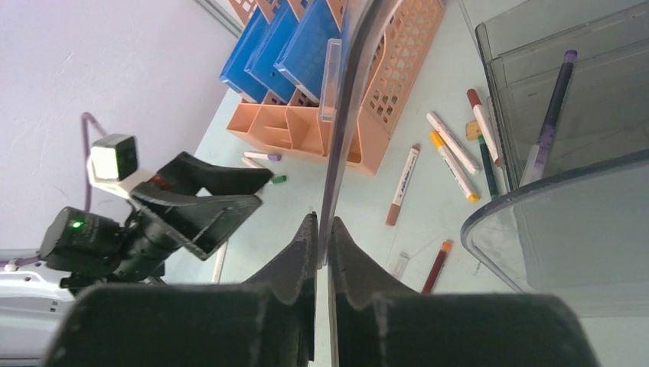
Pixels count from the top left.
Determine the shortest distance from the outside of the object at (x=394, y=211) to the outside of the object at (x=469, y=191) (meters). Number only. 0.024
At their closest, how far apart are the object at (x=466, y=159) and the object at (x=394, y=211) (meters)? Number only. 0.032
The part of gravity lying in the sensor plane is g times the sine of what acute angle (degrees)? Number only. 45
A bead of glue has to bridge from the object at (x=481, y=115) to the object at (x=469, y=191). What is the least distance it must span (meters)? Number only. 0.036
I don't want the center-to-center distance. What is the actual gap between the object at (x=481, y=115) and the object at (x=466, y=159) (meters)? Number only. 0.018
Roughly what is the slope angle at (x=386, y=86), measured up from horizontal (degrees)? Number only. 88
